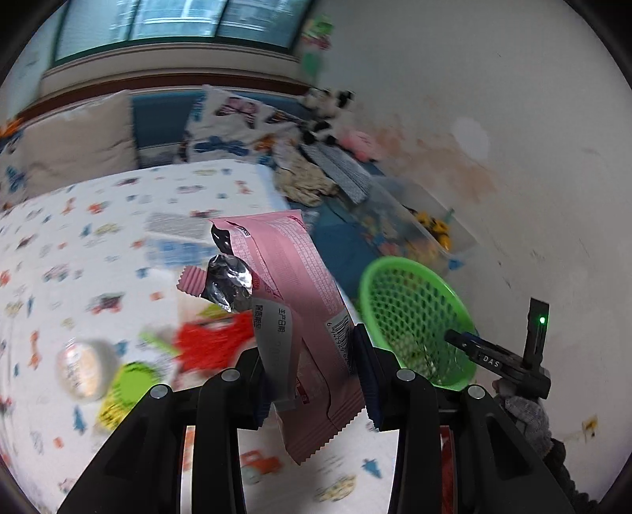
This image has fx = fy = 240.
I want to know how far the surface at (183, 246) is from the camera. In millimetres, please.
253 mm

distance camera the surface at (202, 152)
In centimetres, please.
91.5 cm

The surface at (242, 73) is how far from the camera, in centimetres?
115.9 cm

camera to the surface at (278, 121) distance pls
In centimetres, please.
105.0 cm

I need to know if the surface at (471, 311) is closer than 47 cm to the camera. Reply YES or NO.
NO

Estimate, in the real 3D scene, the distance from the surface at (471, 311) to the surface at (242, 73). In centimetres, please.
189.0 cm

